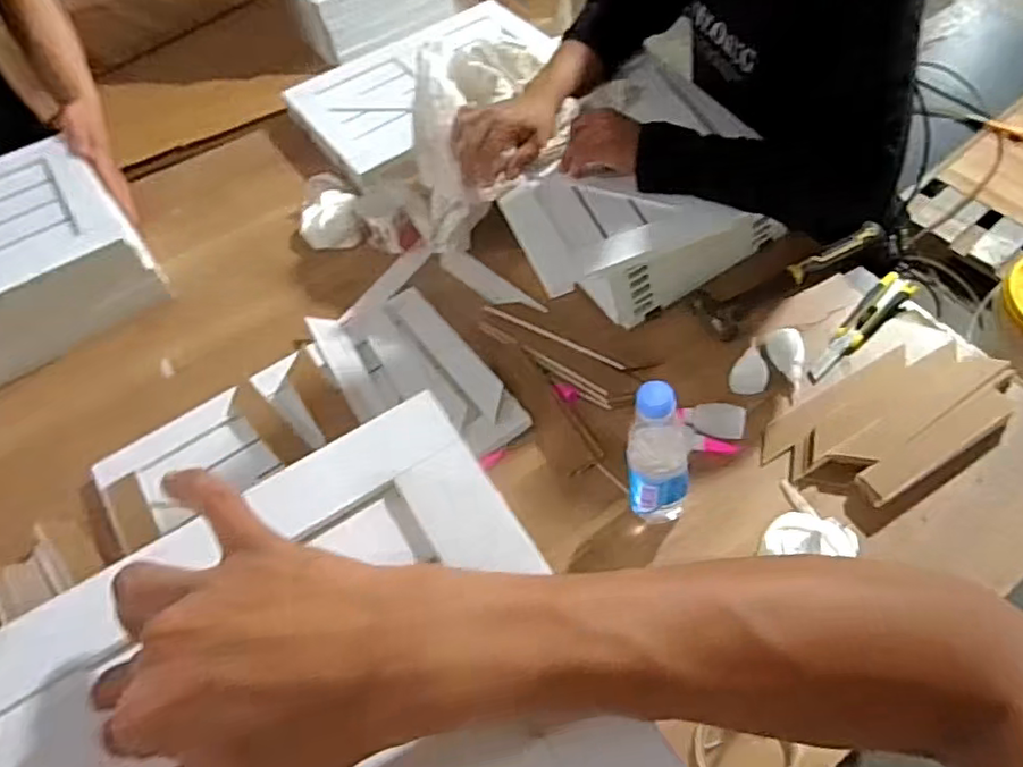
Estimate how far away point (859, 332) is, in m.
0.848
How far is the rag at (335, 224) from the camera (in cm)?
102.8
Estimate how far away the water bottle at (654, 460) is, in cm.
67.4
